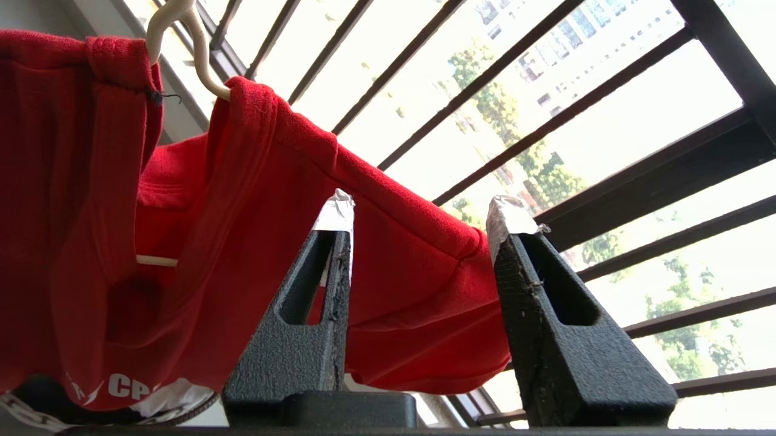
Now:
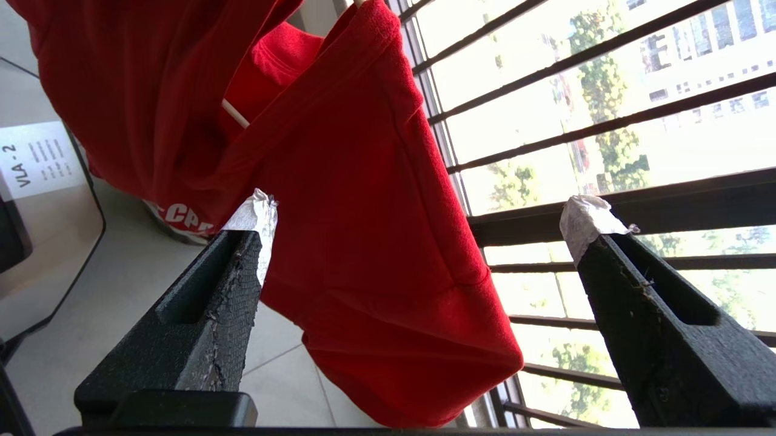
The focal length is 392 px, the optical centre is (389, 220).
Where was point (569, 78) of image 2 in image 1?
[466, 108]
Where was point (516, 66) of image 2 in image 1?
[418, 112]
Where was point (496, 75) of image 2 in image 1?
[404, 126]
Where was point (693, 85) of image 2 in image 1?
[568, 83]
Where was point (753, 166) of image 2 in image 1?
[650, 137]
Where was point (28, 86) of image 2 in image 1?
out of view
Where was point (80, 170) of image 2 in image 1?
out of view
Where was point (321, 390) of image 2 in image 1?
out of view
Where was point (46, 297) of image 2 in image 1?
out of view
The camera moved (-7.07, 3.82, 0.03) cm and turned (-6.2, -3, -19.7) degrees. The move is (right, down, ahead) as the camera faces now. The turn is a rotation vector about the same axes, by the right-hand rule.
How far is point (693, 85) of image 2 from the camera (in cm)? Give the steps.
Same point in image 1: (568, 83)
Lens distortion: small
With the camera's turn undone = (568, 83) rotated by (6.2, 3, 19.7) degrees = (646, 107)
Shift in x = 646 - 693 = -47 px
Pixels from centre = 646 - 389 = 257 px
Depth = (focal length × move right - pixels from centre × move ahead) / shift = (392 × (-7.07) - 257 × 0.03) / (-47) = (-2771.44 - 7.71) / (-47) = -2779.15 / (-47) = 59.1 cm
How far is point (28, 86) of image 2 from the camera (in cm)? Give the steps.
Same point in image 1: out of view, so can't triangulate
Depth by eye ≈ 55.6 cm
